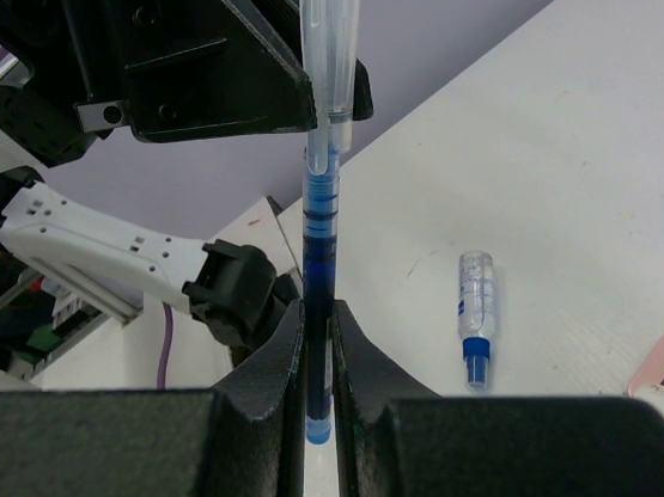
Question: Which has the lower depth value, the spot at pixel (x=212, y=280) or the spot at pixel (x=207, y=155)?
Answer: The nearer one is the spot at pixel (x=212, y=280).

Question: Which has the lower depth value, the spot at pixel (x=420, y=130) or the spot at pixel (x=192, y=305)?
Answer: The nearer one is the spot at pixel (x=192, y=305).

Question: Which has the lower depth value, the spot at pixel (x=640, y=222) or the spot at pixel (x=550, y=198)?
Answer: The nearer one is the spot at pixel (x=640, y=222).

